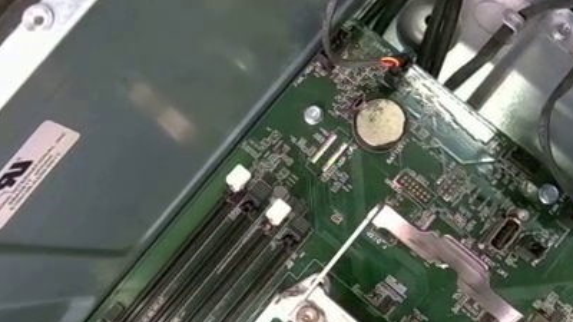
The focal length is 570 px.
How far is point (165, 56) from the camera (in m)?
0.14
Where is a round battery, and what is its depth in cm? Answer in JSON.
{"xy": [378, 122], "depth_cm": 23.0}
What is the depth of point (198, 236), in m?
0.23
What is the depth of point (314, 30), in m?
0.23
